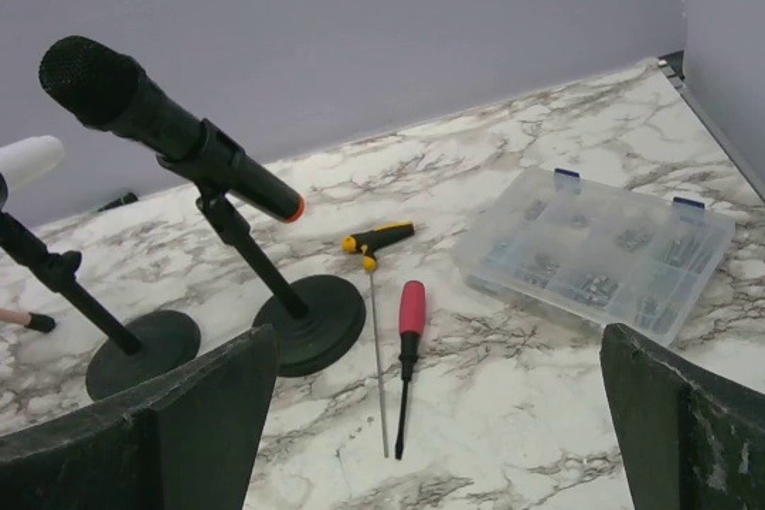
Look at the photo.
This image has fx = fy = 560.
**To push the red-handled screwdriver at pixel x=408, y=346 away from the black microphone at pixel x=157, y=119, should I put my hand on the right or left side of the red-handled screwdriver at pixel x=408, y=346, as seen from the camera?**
Left

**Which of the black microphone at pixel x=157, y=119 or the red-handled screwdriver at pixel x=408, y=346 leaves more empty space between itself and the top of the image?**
The red-handled screwdriver

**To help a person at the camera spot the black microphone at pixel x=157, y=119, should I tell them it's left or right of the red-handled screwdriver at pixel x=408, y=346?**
Left

